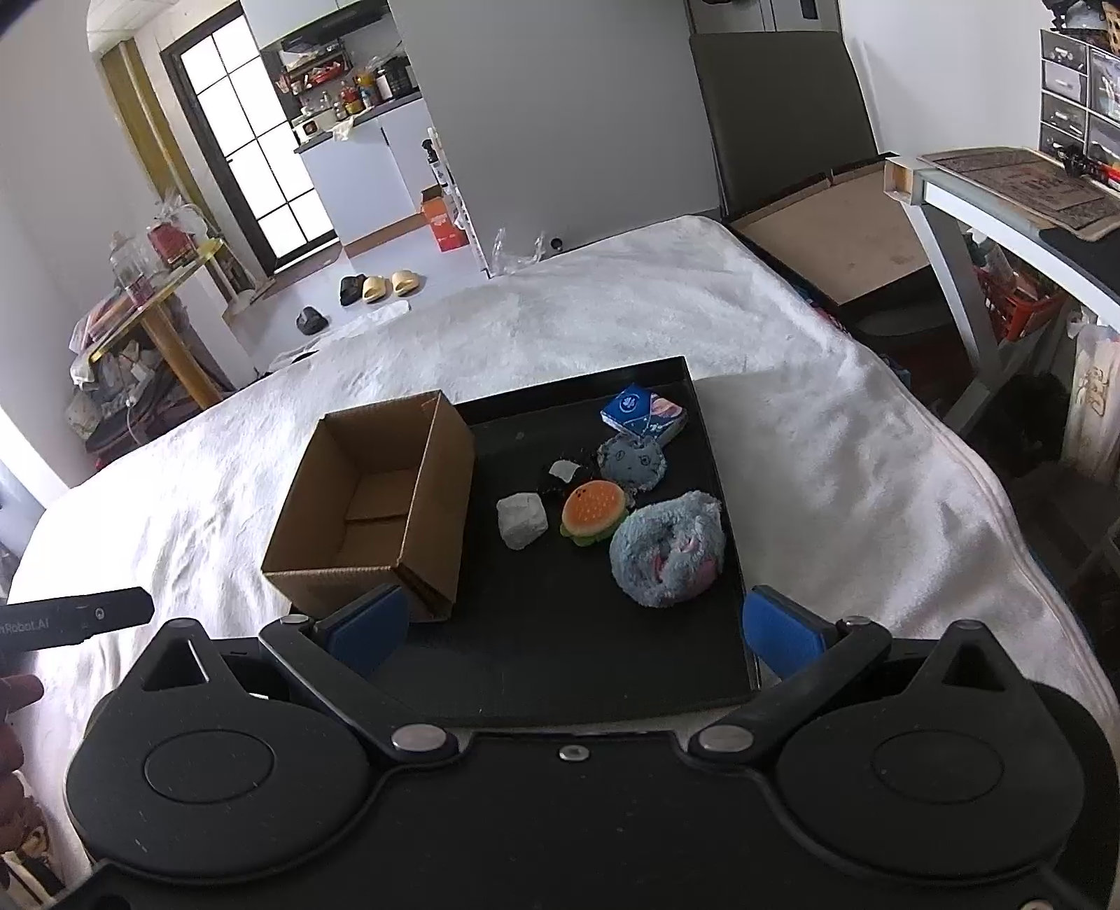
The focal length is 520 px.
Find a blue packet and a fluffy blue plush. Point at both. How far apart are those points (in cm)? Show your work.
Blue packet: at (635, 412), depth ≈ 47.4 cm
Fluffy blue plush: at (666, 551), depth ≈ 34.5 cm
Difference in the image plane ≈ 10.6 cm
Depth difference = 47.4 − 34.5 = 12.9 cm
Distance = √(difference in the image plane² + depth difference²) = √(10.6² + 12.9²) = 16.7 cm
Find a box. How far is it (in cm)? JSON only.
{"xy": [375, 507], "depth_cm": 49.6}
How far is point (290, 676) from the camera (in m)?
0.074
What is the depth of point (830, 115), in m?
0.725
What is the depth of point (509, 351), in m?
0.656
